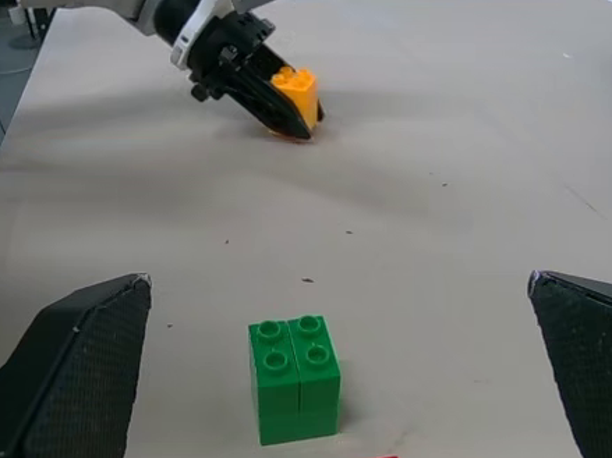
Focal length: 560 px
What is the depth value of the green cube?
[A] 38.0 cm
[B] 18.8 cm
-> B
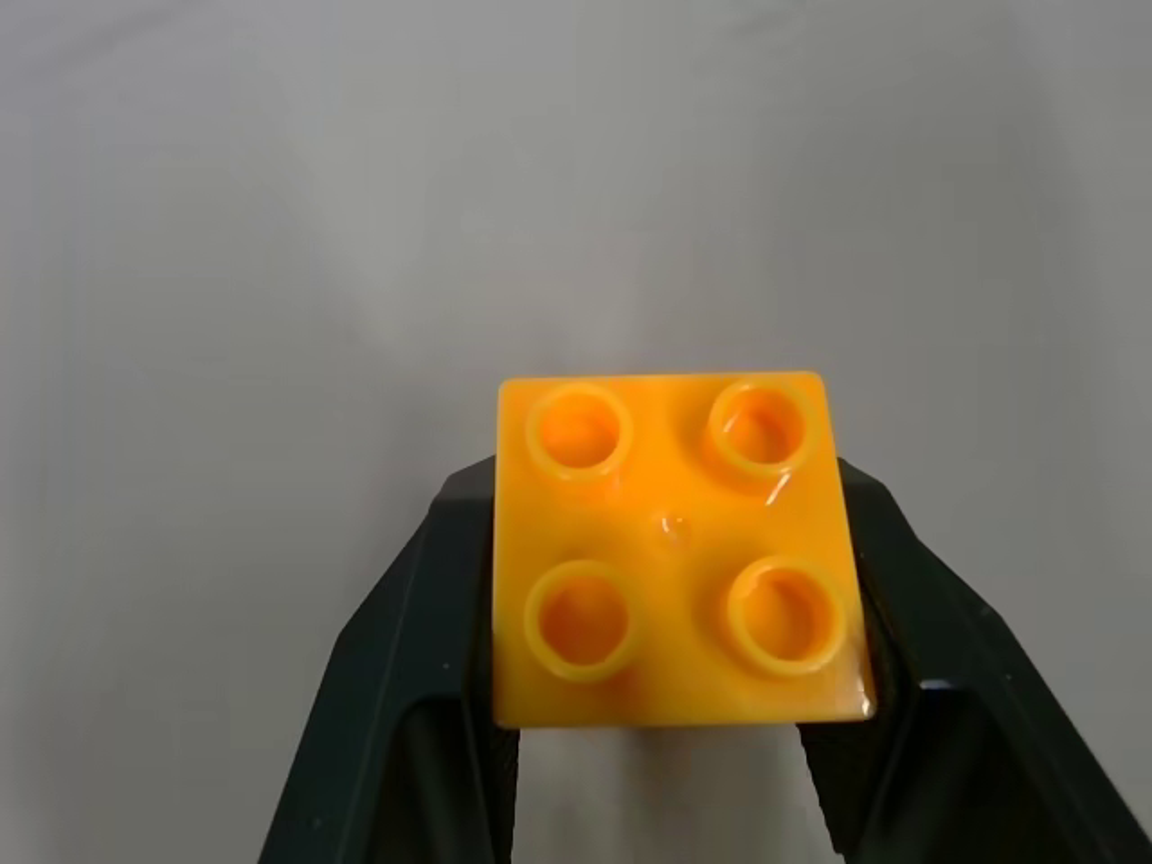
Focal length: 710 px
What is the depth value of the cube?
[A] 6.7 cm
[B] 3.8 cm
-> A
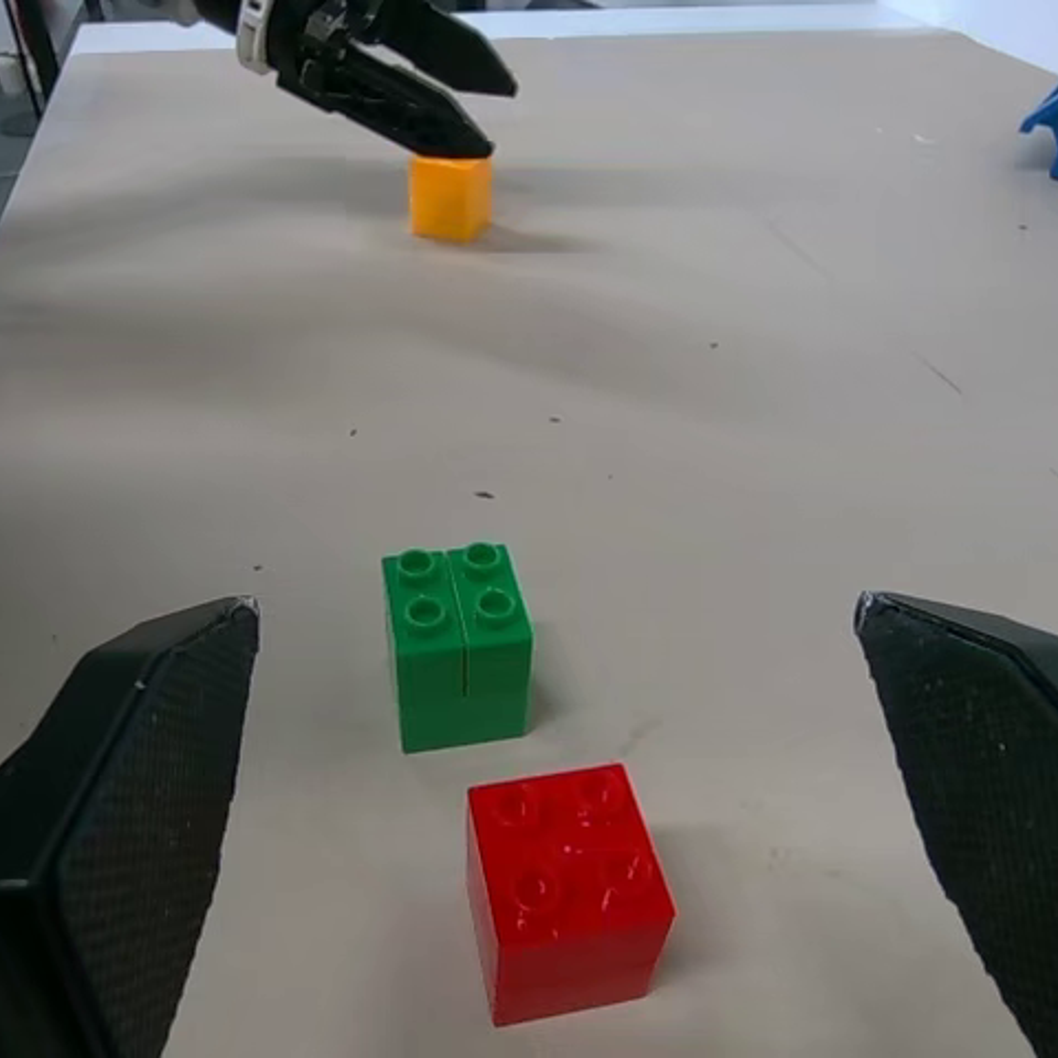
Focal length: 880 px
What is the depth value of the green cube near x=457, y=644?
[A] 18.0 cm
[B] 26.4 cm
-> A
